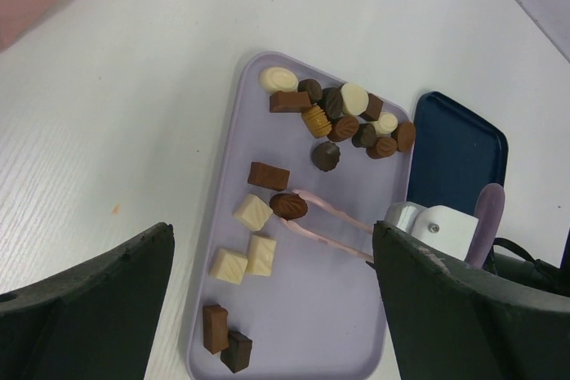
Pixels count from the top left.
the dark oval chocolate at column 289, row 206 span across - 3.3cm
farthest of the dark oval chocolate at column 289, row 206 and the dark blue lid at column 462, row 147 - the dark blue lid
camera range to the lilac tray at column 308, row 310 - 35.2cm
